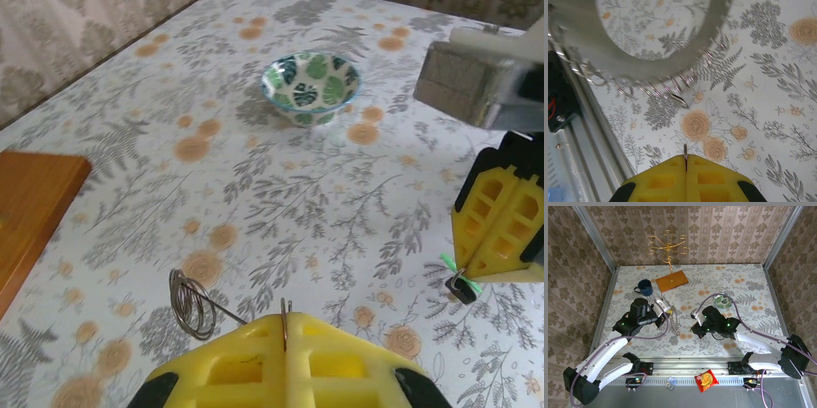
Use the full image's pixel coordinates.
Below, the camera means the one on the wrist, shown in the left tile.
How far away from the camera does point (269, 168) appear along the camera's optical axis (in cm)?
41.8

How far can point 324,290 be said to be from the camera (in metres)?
0.323

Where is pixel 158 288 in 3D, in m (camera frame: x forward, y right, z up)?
(0.340, -0.111, -0.082)

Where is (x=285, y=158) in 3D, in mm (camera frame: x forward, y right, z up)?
(426, 17, 56)

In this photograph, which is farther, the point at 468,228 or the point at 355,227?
the point at 355,227

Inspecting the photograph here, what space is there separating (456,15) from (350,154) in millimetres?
439

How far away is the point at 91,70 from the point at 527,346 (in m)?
0.692

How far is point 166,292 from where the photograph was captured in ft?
1.102

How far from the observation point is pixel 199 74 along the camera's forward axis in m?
0.543

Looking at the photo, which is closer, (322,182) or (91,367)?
(91,367)

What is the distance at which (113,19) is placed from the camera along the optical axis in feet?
1.921

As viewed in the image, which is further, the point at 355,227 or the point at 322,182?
the point at 322,182

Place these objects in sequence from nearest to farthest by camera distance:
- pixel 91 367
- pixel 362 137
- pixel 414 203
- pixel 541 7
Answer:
1. pixel 91 367
2. pixel 414 203
3. pixel 362 137
4. pixel 541 7

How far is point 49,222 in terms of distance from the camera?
15.07 inches

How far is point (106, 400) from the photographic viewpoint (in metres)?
0.285

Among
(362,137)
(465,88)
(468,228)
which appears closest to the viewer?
(465,88)

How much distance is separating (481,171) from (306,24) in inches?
20.77

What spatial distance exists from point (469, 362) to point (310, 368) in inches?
10.91

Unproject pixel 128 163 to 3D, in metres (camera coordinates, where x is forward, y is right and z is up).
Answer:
(0.443, -0.183, 0.053)

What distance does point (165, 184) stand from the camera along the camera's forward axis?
16.37 inches

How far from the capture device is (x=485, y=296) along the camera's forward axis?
30.8 cm

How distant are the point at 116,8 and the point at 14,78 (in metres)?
0.198

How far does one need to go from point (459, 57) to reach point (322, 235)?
253 millimetres
